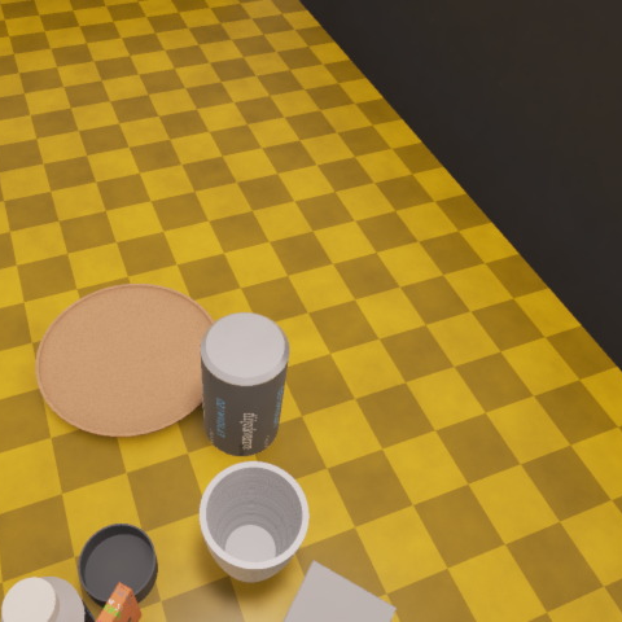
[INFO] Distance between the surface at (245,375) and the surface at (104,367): 194 mm
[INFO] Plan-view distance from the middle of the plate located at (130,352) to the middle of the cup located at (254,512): 209 mm
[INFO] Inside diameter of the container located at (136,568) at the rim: 53 mm
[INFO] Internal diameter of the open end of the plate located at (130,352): 166 mm
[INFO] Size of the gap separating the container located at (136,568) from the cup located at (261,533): 41 mm
